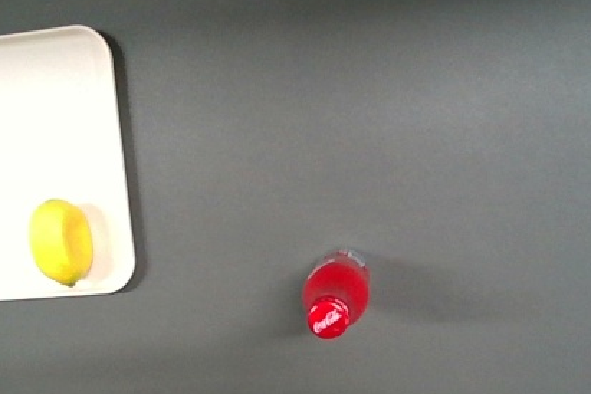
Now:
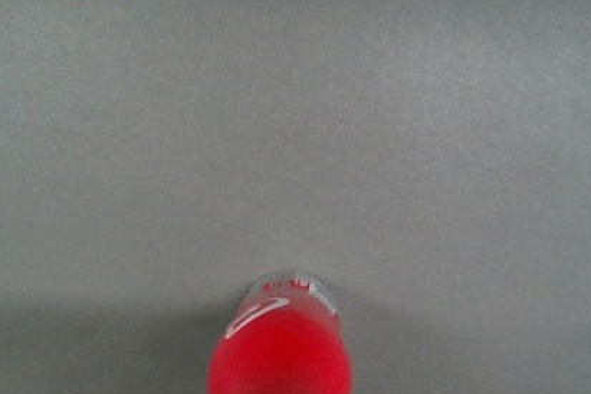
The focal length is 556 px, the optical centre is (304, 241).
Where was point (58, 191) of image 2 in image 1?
[206, 225]
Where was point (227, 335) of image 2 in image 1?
[307, 280]
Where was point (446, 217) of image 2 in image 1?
[422, 203]
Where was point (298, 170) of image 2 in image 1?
[333, 191]
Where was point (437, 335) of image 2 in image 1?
[429, 272]
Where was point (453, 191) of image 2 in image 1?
[424, 188]
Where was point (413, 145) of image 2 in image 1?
[396, 166]
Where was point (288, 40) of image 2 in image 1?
[316, 121]
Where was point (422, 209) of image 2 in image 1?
[407, 201]
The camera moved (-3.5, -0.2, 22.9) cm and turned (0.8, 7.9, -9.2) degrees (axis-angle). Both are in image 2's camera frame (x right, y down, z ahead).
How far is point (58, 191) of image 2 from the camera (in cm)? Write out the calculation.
Same point in image 1: (206, 225)
Lens distortion: small
With the camera's turn undone = (206, 225) rotated by (-0.8, -7.9, 9.2) degrees = (128, 210)
Disparity in x = 128 - 58 = 70 px
Pixels from centre = 128 - 304 = -176 px
Depth = (focal length * move right - pixels from centre * move ahead) / disparity = (556 * (-3.5) - (-176) * 22.9) / 70 = (-1946 - (-4030.4)) / 70 = 2084.4 / 70 = 29.8 cm
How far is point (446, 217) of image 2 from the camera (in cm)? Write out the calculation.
Same point in image 1: (422, 203)
Lens distortion: small
With the camera's turn undone = (422, 203) rotated by (-0.8, -7.9, 9.2) degrees = (348, 224)
Disparity in x = 348 - 446 = -98 px
Pixels from centre = 348 - 304 = 44 px
Depth = (focal length * move right - pixels from centre * move ahead) / disparity = (556 * (-3.5) - 44 * 22.9) / (-98) = (-1946 - 1007.6) / (-98) = -2953.6 / (-98) = 30.1 cm
